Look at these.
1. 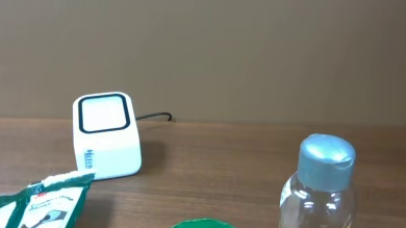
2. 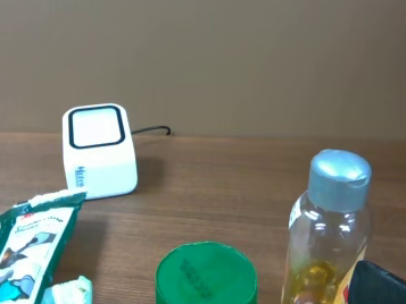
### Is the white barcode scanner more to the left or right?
left

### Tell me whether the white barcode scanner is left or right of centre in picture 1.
left

